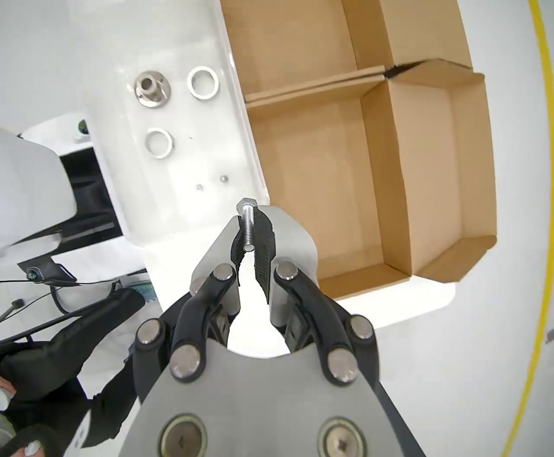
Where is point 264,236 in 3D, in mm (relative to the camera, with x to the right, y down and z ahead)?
(-1, 8, 112)

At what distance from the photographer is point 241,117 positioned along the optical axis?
25.2cm

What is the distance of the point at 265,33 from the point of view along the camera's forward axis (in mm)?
320

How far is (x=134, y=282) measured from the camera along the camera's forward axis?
3.282 feet

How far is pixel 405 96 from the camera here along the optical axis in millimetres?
301

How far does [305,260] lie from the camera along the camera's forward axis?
9.5 centimetres

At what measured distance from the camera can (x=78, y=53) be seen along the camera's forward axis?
0.32 m

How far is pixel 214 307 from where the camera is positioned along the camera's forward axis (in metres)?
0.08

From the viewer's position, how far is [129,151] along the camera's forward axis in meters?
0.35

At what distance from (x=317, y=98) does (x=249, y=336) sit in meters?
0.45

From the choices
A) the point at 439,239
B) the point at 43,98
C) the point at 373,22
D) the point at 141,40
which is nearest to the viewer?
the point at 373,22

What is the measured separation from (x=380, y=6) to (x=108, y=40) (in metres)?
0.42

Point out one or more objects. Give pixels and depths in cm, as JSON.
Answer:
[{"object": "hex-head bolt", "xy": [247, 234], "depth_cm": 12.3}]

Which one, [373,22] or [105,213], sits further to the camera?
[105,213]

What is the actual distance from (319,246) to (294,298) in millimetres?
318

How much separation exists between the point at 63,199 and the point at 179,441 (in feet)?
1.63

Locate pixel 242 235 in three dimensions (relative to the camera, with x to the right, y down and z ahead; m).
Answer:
(-0.013, 0.008, 0.115)

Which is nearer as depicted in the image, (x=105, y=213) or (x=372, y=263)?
(x=372, y=263)
